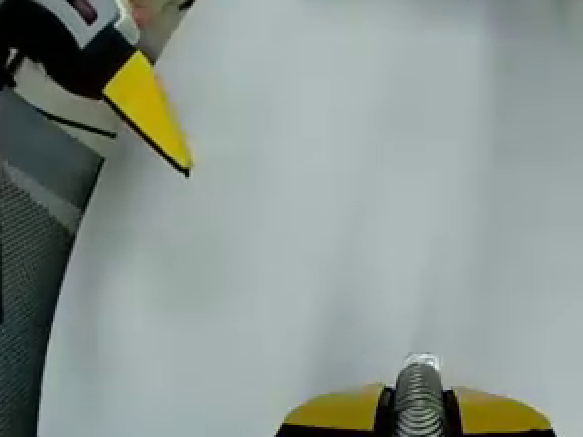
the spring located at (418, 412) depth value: 0.10 m
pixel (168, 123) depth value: 0.15 m
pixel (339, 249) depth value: 0.24 m
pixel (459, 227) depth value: 0.23 m
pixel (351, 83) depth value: 0.28 m
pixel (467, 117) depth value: 0.26 m
